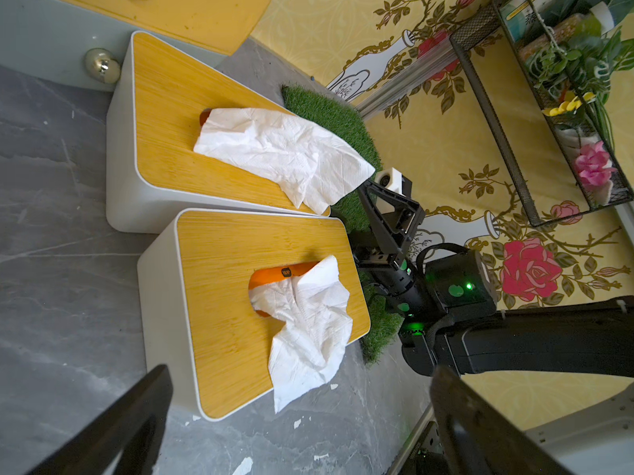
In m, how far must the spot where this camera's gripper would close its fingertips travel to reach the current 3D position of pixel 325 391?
0.29

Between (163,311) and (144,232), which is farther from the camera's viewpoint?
(144,232)

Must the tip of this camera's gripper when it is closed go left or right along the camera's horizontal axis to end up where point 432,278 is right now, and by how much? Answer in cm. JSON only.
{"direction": "right", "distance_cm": 15.3}

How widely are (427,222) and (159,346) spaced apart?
70.9 centimetres

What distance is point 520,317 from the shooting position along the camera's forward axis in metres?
0.33

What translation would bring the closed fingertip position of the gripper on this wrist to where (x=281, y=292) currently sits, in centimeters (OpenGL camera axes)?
(-2.2, 0.7, -11.7)

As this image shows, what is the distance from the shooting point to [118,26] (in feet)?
0.58

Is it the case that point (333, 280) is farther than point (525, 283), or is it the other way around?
point (525, 283)

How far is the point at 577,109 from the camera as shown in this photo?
48.3cm

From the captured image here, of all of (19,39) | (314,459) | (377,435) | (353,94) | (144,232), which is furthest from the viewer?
(353,94)

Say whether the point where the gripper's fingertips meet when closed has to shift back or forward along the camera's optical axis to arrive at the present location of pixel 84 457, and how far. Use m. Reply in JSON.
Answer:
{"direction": "back", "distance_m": 0.038}

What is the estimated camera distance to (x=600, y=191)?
470 mm

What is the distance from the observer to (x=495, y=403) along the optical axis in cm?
66.5

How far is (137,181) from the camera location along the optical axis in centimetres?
16.3

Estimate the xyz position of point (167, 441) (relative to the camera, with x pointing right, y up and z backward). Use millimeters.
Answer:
(-120, -153, -208)

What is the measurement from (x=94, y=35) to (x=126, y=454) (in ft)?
0.79

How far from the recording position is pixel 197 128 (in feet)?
0.67

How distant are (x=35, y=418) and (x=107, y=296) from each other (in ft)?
0.26

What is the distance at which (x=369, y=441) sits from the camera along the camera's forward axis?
0.39 meters

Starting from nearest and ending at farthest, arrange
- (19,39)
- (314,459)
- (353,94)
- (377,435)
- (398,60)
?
(19,39) → (314,459) → (377,435) → (398,60) → (353,94)

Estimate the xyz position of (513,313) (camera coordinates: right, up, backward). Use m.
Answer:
(0.231, -0.084, -0.337)

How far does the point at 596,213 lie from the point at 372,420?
57.5 cm

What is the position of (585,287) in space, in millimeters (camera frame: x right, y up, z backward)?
(534, -92, -577)

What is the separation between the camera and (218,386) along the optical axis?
16.2 centimetres

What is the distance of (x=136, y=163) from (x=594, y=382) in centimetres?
83.0

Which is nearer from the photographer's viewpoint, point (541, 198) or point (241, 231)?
point (241, 231)

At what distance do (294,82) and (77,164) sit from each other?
0.44 m
